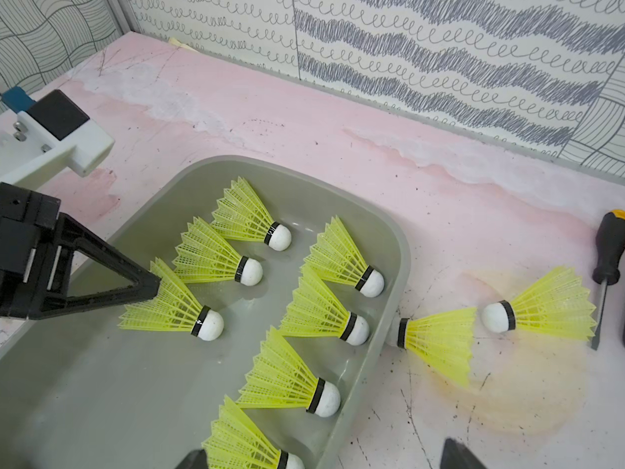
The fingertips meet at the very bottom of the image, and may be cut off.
Q: Please say distance from gripper finger tip until the screwdriver at column 614, row 226. Measure in centimeters. Format: JSON
A: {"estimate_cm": 40.4}
Q: Is the shuttlecock at column 173, row 311 less than 18 cm away from the gripper tips or not? Format: JSON
A: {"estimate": false}
